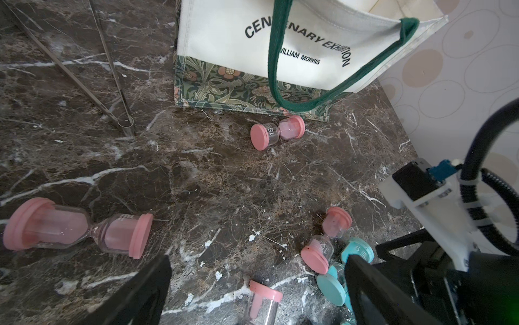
Compute the x-y correction (tool frame, no approach) needed to point the gripper at the canvas bag at column 332, row 41. Answer in centimetres. Roughly is fine.
right by 10 centimetres and up by 11 centimetres
Compute the x-y correction (tool frame, no approach) needed to point the gripper at the drooping green handle at column 406, row 27. Answer in centimetres. Roughly is fine.
right by 17 centimetres and up by 12 centimetres
What distance along the pointing axis separates the jaws from the drooping green handle at column 406, row 27 (centimetres)? Roughly is fine.
~19 centimetres
